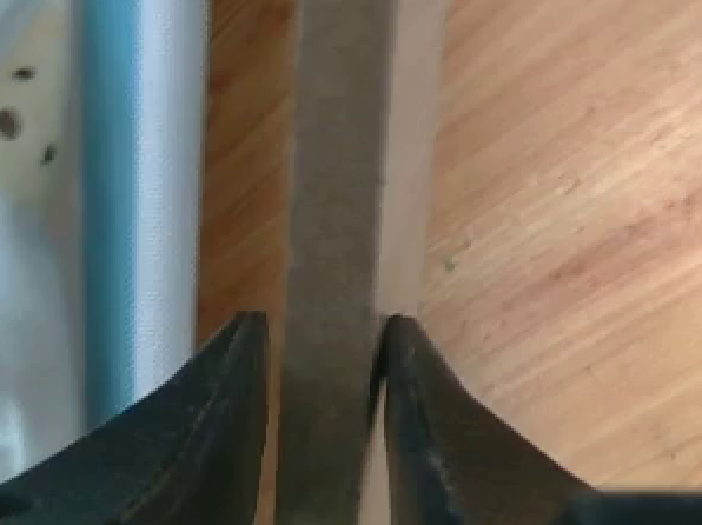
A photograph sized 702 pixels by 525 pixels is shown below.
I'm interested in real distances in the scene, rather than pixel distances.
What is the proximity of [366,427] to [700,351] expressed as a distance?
0.557 feet

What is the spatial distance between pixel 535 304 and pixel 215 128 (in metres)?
0.11

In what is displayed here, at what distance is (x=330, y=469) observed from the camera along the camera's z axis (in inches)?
5.33

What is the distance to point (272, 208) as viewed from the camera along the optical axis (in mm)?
277

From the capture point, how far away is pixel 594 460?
0.29m

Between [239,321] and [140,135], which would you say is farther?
[140,135]

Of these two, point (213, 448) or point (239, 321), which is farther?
point (239, 321)

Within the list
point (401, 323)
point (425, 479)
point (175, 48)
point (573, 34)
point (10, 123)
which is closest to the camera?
point (425, 479)

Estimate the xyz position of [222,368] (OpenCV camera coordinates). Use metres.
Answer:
(-0.016, 0.013, 0.118)

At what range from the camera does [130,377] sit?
208 mm

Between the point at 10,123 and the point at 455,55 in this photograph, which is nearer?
the point at 10,123

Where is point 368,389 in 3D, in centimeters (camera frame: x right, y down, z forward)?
(0.3, 1.8, 13.2)

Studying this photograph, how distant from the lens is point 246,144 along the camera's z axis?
0.893 ft

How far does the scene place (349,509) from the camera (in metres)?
0.14

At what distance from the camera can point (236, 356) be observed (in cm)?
12.4

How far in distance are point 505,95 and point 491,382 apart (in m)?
0.09

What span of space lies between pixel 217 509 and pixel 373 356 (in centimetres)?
3.6

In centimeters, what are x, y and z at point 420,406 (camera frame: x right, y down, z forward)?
(0.8, 1.6, 10.5)

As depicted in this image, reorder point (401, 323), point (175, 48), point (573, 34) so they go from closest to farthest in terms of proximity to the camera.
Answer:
point (401, 323) → point (175, 48) → point (573, 34)

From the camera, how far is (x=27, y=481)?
8.4cm

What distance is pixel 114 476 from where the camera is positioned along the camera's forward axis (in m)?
0.08

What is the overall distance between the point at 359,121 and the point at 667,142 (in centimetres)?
16.5
